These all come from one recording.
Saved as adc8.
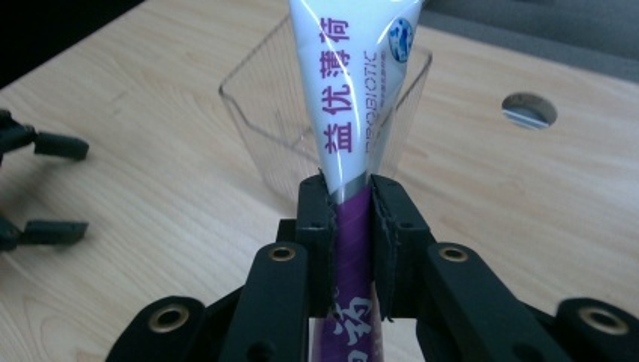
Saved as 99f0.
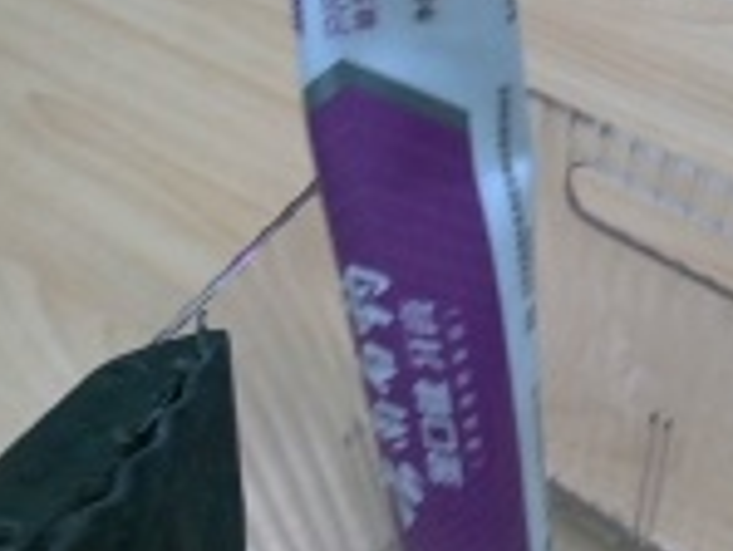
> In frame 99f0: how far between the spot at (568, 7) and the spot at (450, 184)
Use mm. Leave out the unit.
239
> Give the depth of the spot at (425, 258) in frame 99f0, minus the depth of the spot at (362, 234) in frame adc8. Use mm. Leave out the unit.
85
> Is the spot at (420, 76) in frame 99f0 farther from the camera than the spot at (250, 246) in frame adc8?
nope
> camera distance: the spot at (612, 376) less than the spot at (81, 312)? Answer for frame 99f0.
yep
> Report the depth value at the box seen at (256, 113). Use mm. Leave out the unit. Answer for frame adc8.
250
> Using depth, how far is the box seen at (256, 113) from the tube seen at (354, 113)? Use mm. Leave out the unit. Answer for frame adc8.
173
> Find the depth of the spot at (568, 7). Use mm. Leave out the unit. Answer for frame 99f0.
392
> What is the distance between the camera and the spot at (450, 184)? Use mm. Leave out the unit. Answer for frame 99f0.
177
